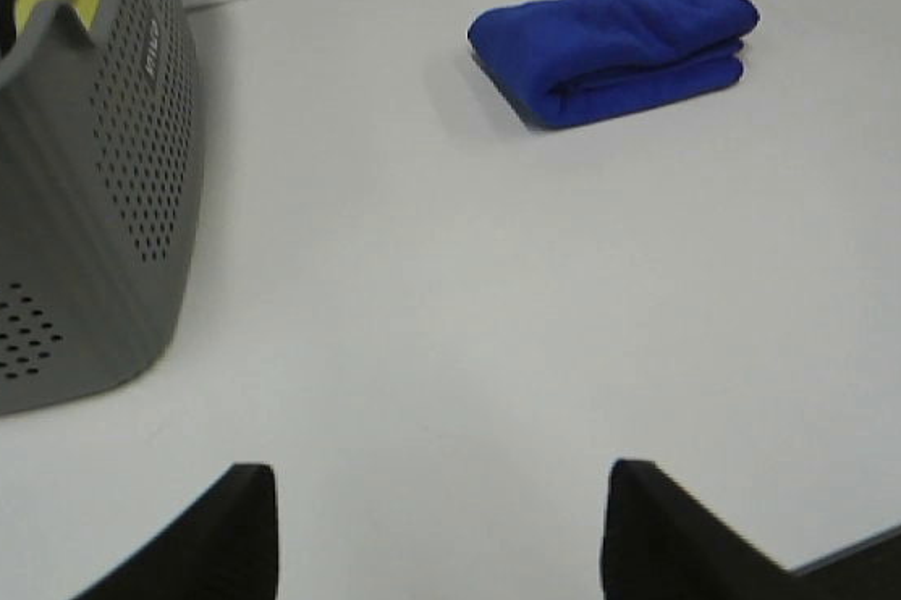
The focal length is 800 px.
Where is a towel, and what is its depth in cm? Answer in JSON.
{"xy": [594, 54], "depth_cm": 52.0}
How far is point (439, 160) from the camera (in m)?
0.534
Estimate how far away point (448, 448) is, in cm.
40.4
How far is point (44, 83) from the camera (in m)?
0.310
